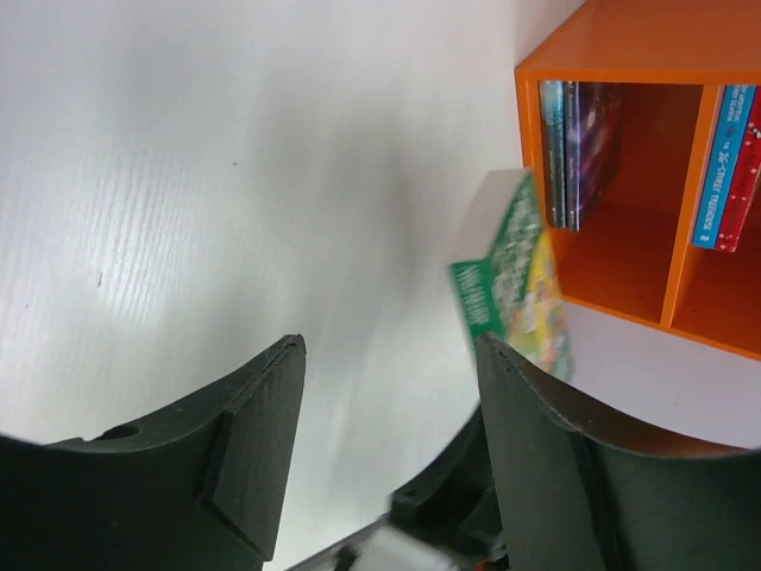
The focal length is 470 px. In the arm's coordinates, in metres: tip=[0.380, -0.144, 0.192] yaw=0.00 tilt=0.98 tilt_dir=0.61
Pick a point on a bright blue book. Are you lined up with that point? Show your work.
Bright blue book: pixel (739, 95)
Spot straight below the gripper: (148, 248)
Gap right in the picture ≈ 0.430 m
Gap up in the picture ≈ 0.077 m
Picture right, in the arm's axes = (cos(yaw), sin(yaw)) = (cos(0.00), sin(0.00)) = (1.000, 0.000)
Picture up, in the arm's axes = (-sin(yaw), cos(yaw)) = (0.000, 1.000)
Move = gap right × picture right + gap up × picture up = 0.430 × (1.000, 0.000) + 0.077 × (0.000, 1.000) = (0.430, 0.077) m
New position = tip + move = (0.380, -0.144) + (0.430, 0.077) = (0.810, -0.067) m
Distance to move = √(0.430² + 0.077²) = 0.437 m
Lined up (within 0.02 m)? 0.437 ≥ 0.02, so no
